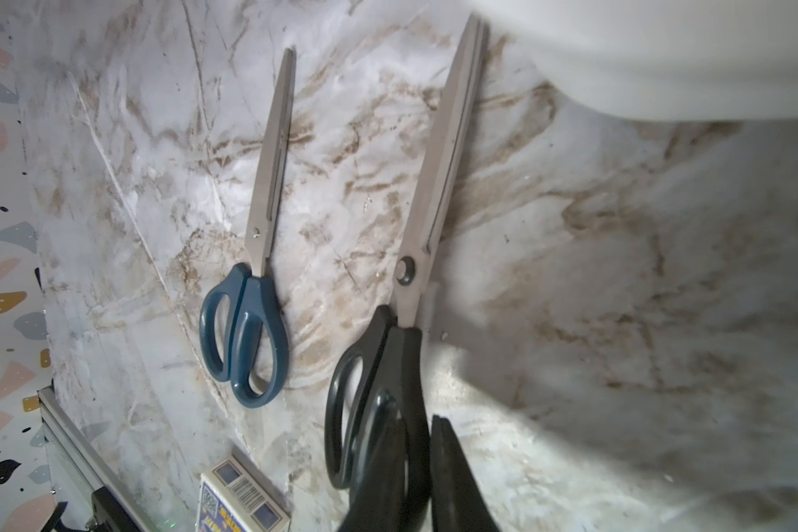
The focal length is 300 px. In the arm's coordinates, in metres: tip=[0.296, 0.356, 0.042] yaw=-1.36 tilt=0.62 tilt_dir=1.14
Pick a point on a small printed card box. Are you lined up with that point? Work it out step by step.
Small printed card box: pixel (239, 502)
Spot straight below the gripper: (452, 398)
Error right in the image: about -0.126 m
Error up in the image: about -0.089 m
Image right, in the arm's axes = (cos(yaw), sin(yaw)) = (cos(-1.36), sin(-1.36)) = (0.209, -0.978)
Image up, in the arm's axes = (-sin(yaw), cos(yaw)) = (0.978, 0.209)
Move = error right * image right + error up * image up = -0.126 * (0.209, -0.978) + (-0.089) * (0.978, 0.209) = (-0.113, 0.105) m
Target = tip + move = (0.296, 0.356) + (-0.113, 0.105) = (0.183, 0.461) m
Length of the move = sqrt((-0.113)^2 + 0.105^2) = 0.154 m
Lined up (within 0.02 m)? 0.154 >= 0.02, so no
